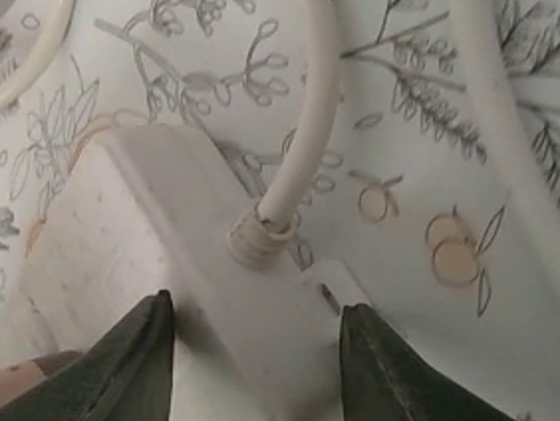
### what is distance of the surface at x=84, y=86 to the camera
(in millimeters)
217

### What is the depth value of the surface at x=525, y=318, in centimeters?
13.3

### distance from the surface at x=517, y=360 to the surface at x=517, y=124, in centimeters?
4.1

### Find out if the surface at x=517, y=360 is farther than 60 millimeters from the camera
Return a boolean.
true

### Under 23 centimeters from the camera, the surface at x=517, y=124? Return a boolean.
true

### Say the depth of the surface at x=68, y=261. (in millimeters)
174

